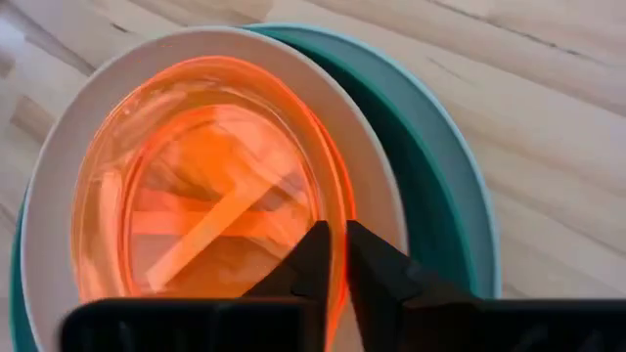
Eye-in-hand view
Q: depth of the spot at (552,85)
In cm, please. No need to be exact. Spell it out.
A: Fifteen centimetres.
Q: Find the depth of the spot at (64,255). In cm, please. No need to be exact. Spell it out.
A: Seventeen centimetres.
Q: How far off is the spot at (247,200) from whoever took this picture (cm)? No need to be exact. Spell it out.
A: Fifteen centimetres.
Q: Given 8 centimetres, is the spot at (562,37) nearer the camera than that?
A: No.
Q: What distance is the spot at (593,164) from the camera at (cm)? No need to be exact. Spell it out.
A: Fifteen centimetres.
Q: Which sits closer to the camera, the spot at (412,40) or the spot at (587,226), in this frame?
A: The spot at (587,226).
